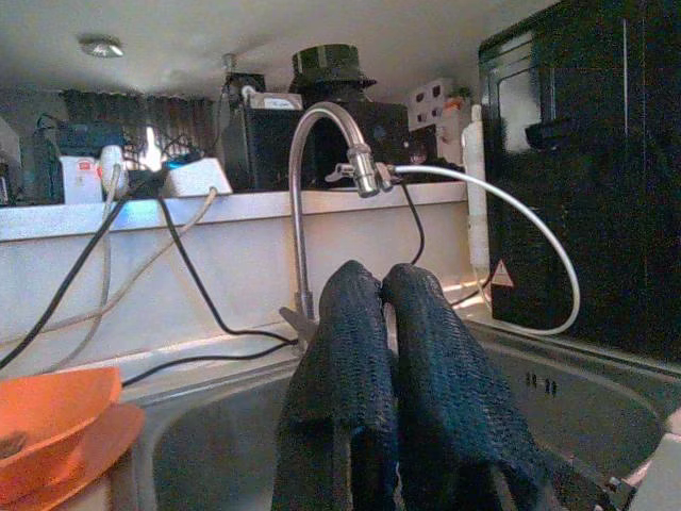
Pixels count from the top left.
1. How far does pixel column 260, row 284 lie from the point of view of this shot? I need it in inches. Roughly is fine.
Estimated at 24 inches.
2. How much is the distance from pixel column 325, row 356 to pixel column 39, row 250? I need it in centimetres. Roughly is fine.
It comes to 54 centimetres.
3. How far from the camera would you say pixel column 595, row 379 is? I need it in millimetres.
Around 482 millimetres.
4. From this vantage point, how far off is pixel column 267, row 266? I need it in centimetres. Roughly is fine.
Looks like 62 centimetres.
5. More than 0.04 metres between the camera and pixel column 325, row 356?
Yes
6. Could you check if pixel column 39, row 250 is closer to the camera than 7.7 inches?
No
